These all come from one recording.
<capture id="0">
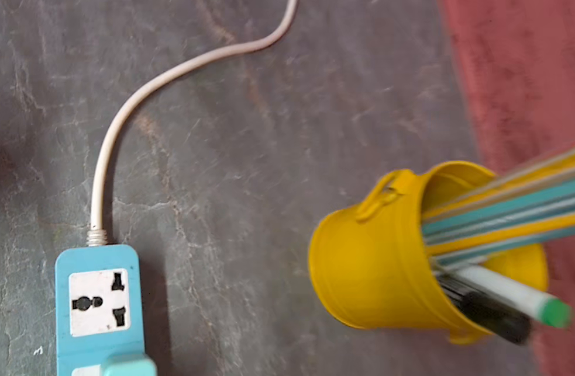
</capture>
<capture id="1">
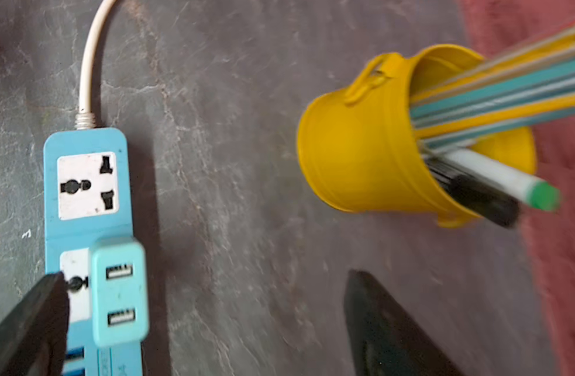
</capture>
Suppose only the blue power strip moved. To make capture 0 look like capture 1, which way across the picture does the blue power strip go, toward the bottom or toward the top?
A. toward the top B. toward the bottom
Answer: A
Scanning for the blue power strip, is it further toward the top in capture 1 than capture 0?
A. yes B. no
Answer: A
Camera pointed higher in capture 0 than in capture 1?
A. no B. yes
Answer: B
